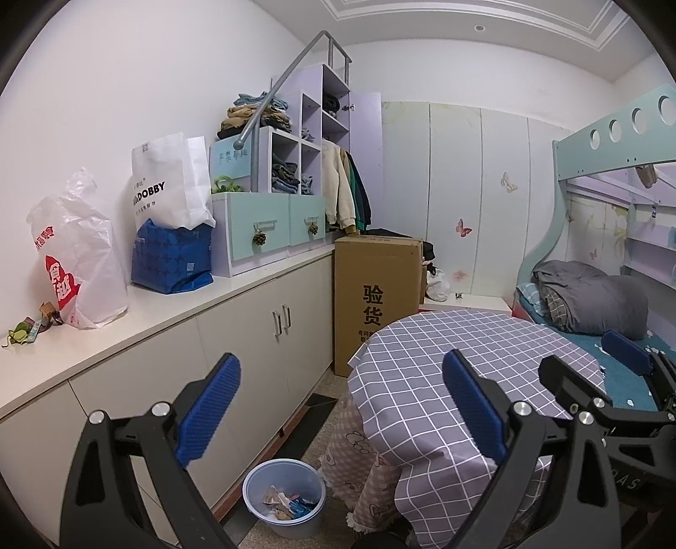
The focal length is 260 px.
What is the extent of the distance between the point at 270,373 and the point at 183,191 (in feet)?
2.388

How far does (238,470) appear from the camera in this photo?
2.432 ft

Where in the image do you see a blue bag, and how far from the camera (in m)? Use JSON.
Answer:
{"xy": [173, 258], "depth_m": 0.665}

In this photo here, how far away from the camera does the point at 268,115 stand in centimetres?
95.6

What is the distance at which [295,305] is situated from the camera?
1.091 m

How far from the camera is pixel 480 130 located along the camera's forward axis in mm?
1489

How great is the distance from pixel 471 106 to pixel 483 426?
7.180 feet

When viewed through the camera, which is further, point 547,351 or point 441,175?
point 441,175

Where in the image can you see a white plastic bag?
(80, 262)

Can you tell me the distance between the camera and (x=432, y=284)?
170.3 cm

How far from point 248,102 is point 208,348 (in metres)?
1.123

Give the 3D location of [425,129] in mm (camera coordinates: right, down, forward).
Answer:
(651, -1152, 1639)

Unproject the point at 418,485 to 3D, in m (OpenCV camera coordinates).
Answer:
(0.110, 0.284, 0.266)

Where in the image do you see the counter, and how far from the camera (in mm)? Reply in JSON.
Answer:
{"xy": [169, 321], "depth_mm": 509}

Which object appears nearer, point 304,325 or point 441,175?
point 304,325

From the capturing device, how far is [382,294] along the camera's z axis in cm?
134.0

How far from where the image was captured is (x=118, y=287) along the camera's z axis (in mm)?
477

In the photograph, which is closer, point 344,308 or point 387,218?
point 344,308

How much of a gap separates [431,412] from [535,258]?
184.2 centimetres

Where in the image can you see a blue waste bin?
(292,528)

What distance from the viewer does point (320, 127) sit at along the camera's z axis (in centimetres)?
134.4

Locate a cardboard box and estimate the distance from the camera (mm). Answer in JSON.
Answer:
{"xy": [376, 296], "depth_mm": 1355}
